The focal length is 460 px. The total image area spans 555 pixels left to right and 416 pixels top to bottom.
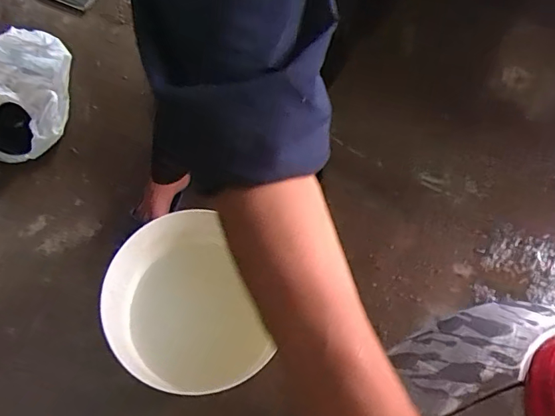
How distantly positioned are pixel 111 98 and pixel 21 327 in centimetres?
64.0

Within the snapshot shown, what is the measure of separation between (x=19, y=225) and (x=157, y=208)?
0.318m

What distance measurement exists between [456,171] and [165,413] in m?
0.928

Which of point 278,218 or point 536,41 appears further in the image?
point 536,41

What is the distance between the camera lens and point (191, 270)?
95.9 cm

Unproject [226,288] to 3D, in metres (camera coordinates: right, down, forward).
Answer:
(-0.108, 0.171, 0.987)

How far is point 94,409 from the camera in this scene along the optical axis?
960 mm

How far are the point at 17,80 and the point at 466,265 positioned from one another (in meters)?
1.248

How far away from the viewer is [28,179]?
43.46 inches

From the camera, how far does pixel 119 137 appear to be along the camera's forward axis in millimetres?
1286

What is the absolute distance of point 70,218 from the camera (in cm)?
111.7

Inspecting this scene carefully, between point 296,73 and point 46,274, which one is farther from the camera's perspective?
point 46,274

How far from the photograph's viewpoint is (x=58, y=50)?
1.144 m

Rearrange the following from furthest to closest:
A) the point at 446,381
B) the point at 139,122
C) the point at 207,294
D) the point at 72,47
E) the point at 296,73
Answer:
the point at 139,122 → the point at 72,47 → the point at 207,294 → the point at 446,381 → the point at 296,73

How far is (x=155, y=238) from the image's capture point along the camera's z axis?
887 millimetres

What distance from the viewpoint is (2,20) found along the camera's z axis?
3.848 ft

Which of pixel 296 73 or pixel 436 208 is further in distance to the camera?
pixel 436 208

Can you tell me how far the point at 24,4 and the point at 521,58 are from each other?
1.434 m

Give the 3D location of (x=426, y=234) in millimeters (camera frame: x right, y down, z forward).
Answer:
(372, 68, 1178)

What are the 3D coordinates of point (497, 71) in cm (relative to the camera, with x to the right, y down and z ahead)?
(63.3, -39.4, 136.1)

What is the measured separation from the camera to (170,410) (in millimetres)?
943

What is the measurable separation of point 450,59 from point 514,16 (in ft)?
0.822

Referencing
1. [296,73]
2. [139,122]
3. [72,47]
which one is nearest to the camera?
[296,73]
